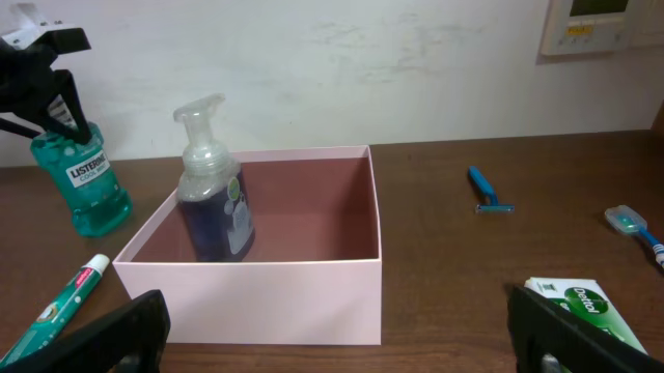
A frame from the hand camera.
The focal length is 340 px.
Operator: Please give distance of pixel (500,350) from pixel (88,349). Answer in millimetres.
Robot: roughly 279 millimeters
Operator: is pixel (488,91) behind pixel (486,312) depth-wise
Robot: yes
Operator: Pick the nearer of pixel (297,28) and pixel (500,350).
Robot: pixel (500,350)
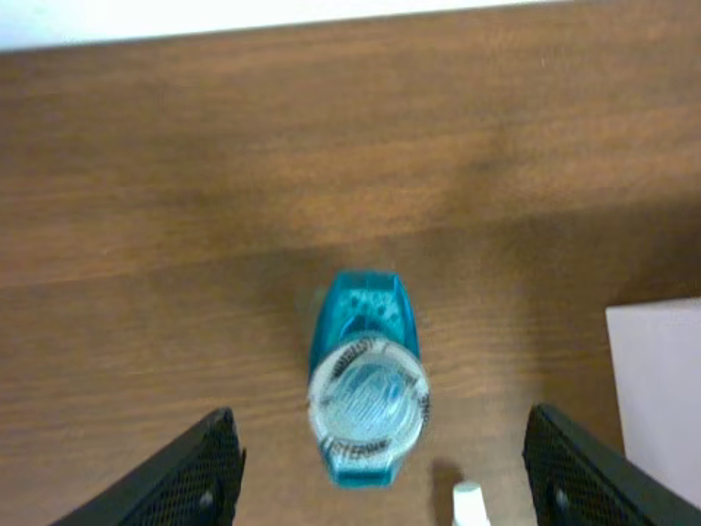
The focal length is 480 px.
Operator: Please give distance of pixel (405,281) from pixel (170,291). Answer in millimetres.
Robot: roughly 146 millimeters
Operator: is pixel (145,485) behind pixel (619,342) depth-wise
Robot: no
